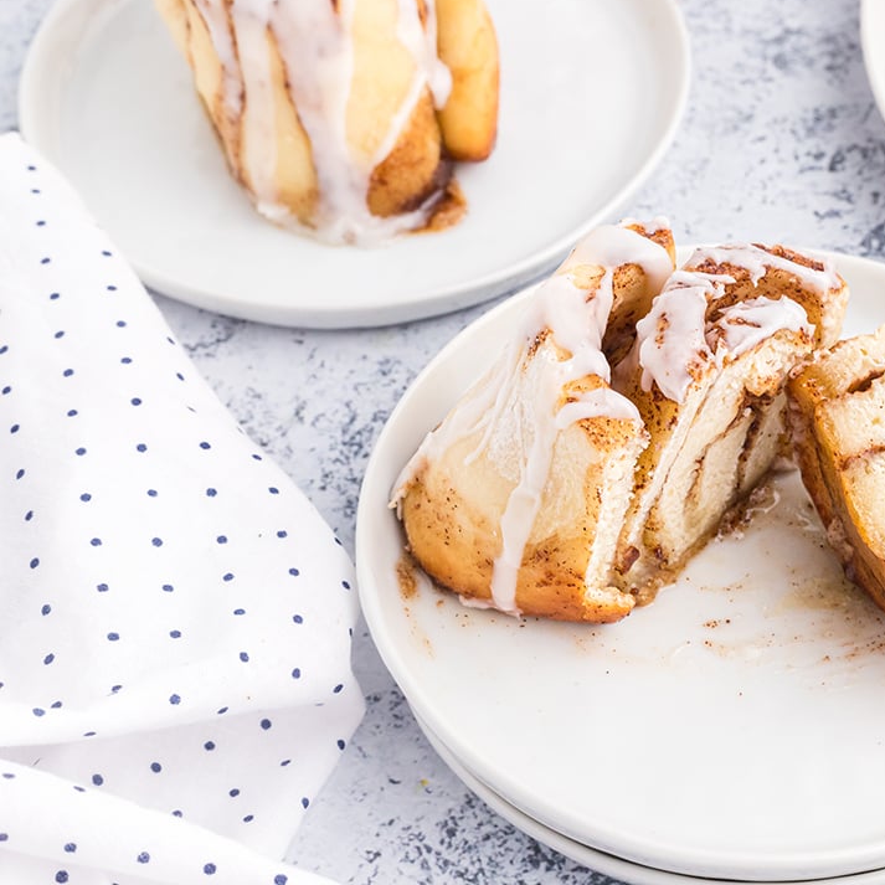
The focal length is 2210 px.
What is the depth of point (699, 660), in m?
0.363
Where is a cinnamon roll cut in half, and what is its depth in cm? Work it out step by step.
Position in the image: (616, 423)
Opposite edges: (441, 585), (798, 255)
Size in the image = sqrt((798 - 441)^2 + (585 - 255)^2) = 486 px
Real size: about 7.9 cm
Depth = focal length * real size / size in the image = 2210 * 7.9 / 486 = 35.9 cm
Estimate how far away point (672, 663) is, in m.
0.362
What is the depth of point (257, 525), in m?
0.370
